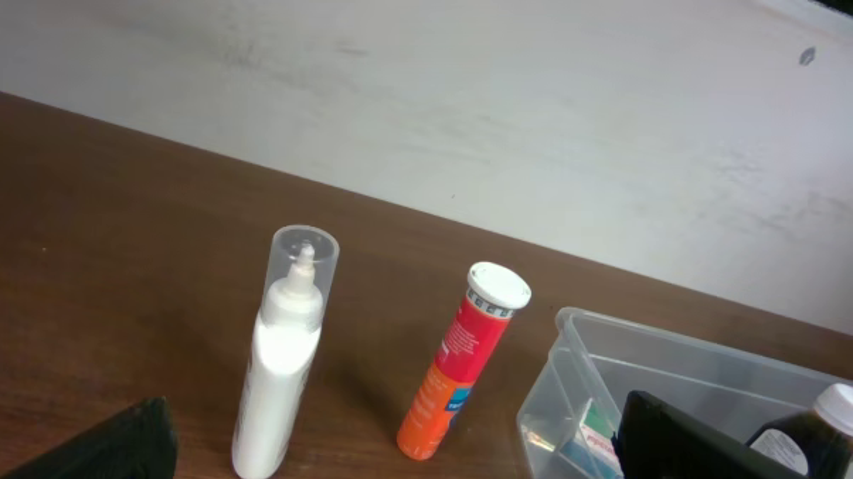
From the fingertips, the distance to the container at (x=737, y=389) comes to 370 mm.
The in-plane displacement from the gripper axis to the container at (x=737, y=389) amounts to 259 mm right and 174 mm down.
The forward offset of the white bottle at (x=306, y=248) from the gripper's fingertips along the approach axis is 112 mm.
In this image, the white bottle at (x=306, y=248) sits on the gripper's left.
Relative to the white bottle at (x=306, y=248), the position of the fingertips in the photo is lower.
